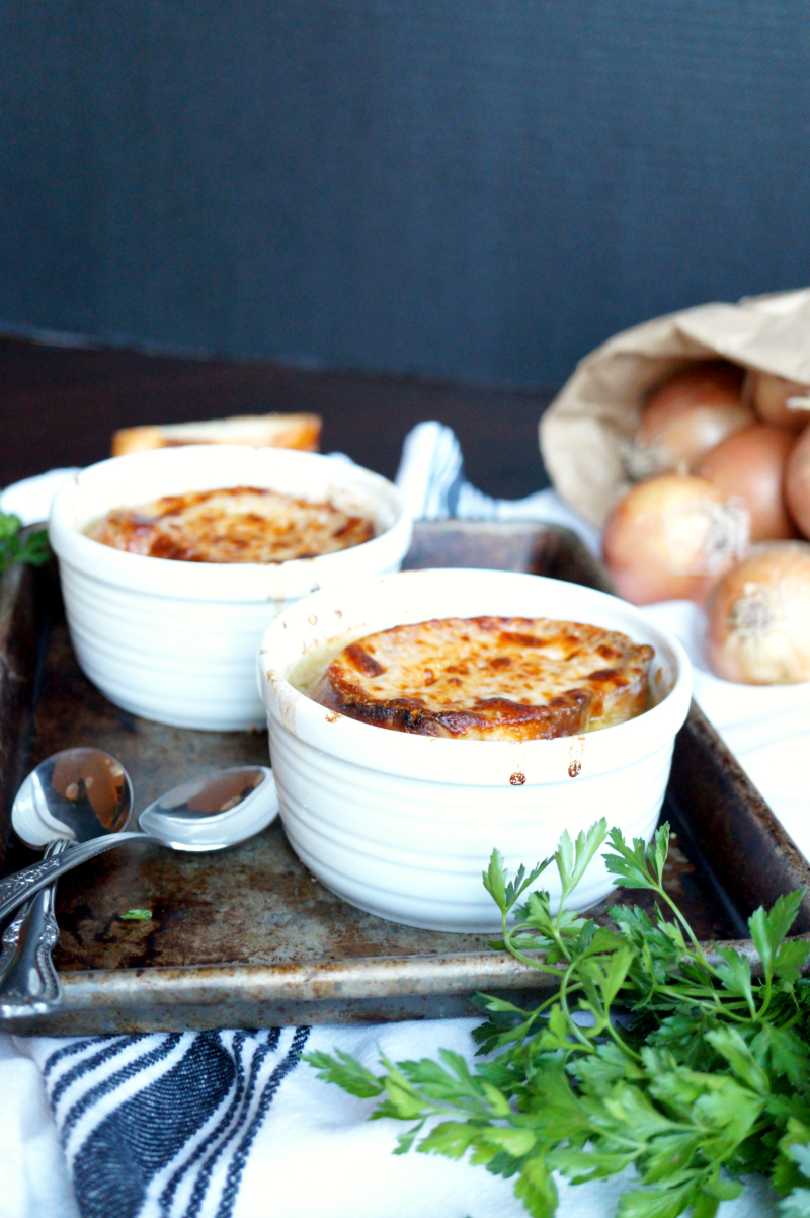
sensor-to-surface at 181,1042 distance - 44.7 cm.
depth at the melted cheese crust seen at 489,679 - 50.4 cm.
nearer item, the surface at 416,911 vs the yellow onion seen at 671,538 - The surface at 416,911.
